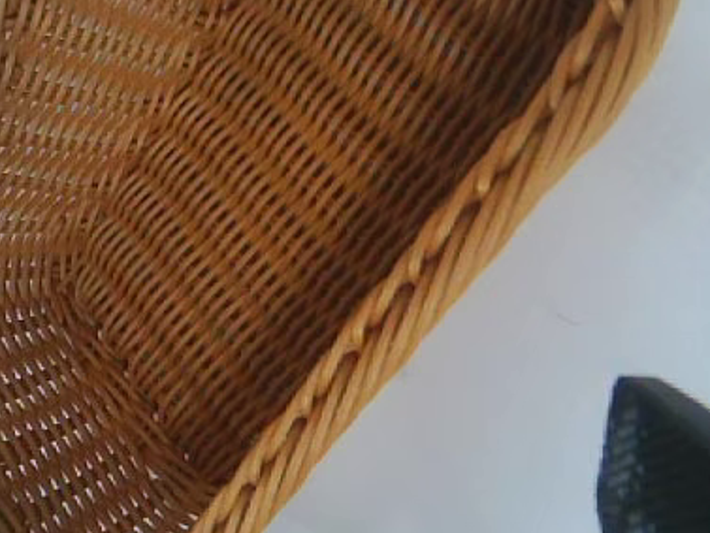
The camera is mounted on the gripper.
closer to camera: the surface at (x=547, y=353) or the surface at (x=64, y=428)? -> Measured from the camera, the closer of the surface at (x=547, y=353) and the surface at (x=64, y=428) is the surface at (x=547, y=353).
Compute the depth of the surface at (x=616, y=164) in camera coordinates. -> The camera sees the surface at (x=616, y=164) at a depth of 10.7 inches.
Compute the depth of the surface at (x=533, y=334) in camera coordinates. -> The surface at (x=533, y=334) sits 11.3 inches from the camera.
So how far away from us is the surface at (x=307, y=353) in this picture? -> The image puts the surface at (x=307, y=353) at a depth of 12.9 inches.
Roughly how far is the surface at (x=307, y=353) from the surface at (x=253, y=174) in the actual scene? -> distance from the surface at (x=307, y=353) to the surface at (x=253, y=174) is roughly 2.6 inches
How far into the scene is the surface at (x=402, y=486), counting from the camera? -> The image puts the surface at (x=402, y=486) at a depth of 12.3 inches.
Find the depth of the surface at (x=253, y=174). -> The depth at the surface at (x=253, y=174) is 13.2 inches.
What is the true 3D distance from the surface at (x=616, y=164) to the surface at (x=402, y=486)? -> From the surface at (x=616, y=164) to the surface at (x=402, y=486) it is 4.7 inches.
